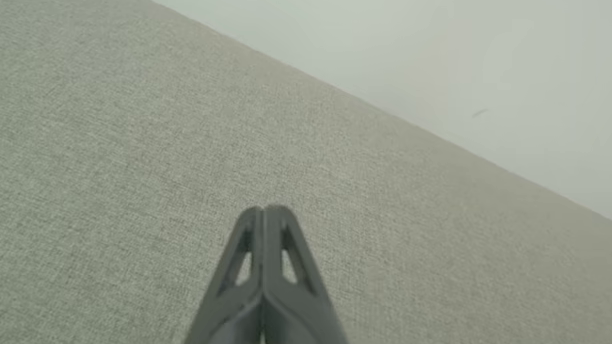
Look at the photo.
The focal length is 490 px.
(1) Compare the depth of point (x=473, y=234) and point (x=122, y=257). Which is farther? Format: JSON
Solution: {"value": "point (x=473, y=234)"}
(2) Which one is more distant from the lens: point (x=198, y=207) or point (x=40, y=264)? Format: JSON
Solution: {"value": "point (x=198, y=207)"}
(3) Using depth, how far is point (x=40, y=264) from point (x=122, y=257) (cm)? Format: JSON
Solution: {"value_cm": 3.2}
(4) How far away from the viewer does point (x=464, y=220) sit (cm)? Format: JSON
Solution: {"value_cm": 35.2}
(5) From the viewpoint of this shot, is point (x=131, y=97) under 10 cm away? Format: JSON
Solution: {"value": false}
